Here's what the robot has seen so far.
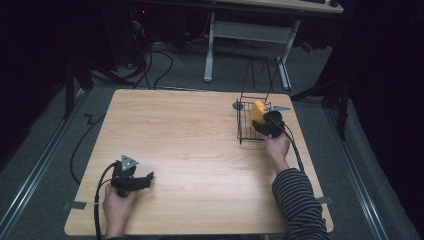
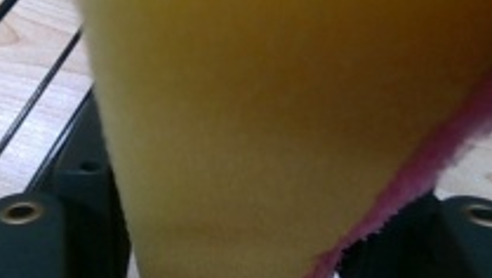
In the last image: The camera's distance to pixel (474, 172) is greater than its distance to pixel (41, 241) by 4.6 inches.
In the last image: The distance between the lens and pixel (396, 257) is 3.1 inches.
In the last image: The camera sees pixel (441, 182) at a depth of 6.9 inches.
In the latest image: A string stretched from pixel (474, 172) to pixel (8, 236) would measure 6.1 inches.
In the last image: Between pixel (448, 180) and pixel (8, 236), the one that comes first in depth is pixel (8, 236).
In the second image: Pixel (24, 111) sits 6.8 inches from the camera.
